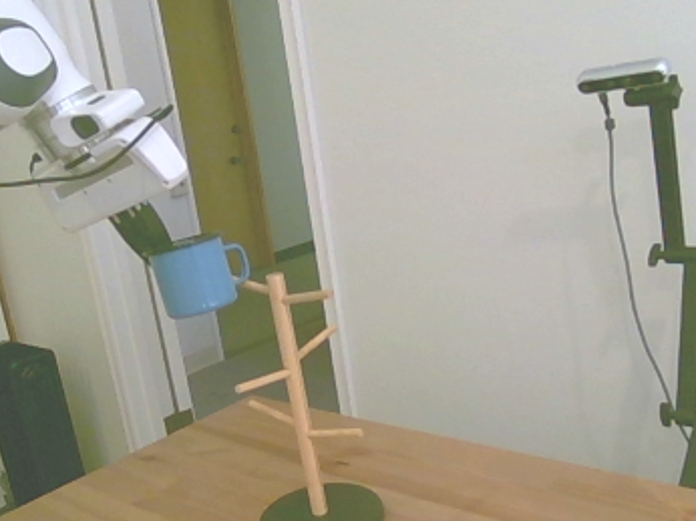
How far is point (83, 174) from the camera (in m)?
0.857
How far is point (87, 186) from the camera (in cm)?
86.2
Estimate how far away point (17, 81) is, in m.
0.714
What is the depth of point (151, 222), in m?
0.882
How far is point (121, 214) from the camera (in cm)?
87.7
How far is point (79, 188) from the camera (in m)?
0.870
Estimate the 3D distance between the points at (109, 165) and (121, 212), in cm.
6.0
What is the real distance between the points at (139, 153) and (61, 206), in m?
0.164
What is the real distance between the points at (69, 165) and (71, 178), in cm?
3.7
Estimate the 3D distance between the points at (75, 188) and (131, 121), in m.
0.122
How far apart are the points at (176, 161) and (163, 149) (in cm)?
1.7
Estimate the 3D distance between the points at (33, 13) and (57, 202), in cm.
20.6
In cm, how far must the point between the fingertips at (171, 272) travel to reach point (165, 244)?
3.5
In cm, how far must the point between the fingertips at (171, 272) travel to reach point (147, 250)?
3.8
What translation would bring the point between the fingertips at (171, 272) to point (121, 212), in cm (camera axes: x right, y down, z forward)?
-4.5, -6.4, -4.1
